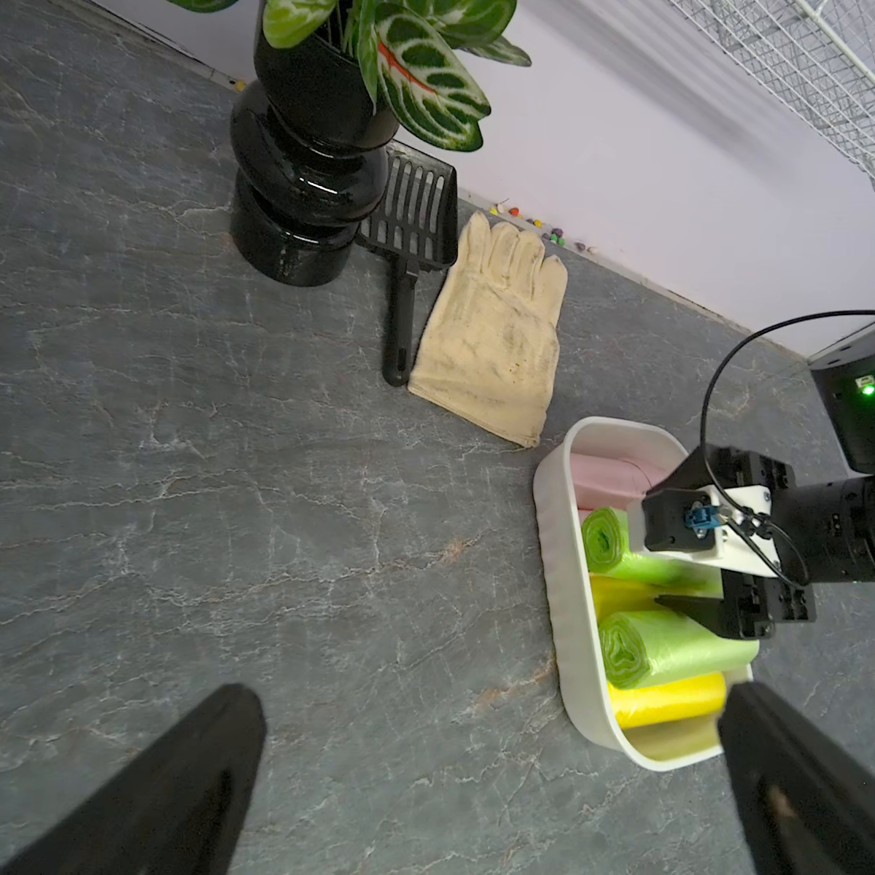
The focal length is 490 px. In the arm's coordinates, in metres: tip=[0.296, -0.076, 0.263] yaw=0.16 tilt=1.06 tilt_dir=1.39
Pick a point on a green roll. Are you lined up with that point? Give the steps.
Green roll: pixel (611, 542)
Where the gripper would land if lowered straight down: (265, 715)
Error right in the picture ≈ 0.203 m
Error up in the picture ≈ 0.102 m
Picture right, in the arm's axes = (cos(yaw), sin(yaw)) = (cos(0.16), sin(0.16)) = (0.987, 0.159)
Picture up, in the arm's axes = (-sin(yaw), cos(yaw)) = (-0.159, 0.987)
Move = error right × picture right + error up × picture up = 0.203 × (0.987, 0.159) + 0.102 × (-0.159, 0.987) = (0.184, 0.133) m
Goal = tip + move = (0.296, -0.076) + (0.184, 0.133) = (0.480, 0.057) m
Distance to move = √(0.184² + 0.133²) = 0.227 m
Lined up (within 0.02 m)? 0.227 ≥ 0.02, so no
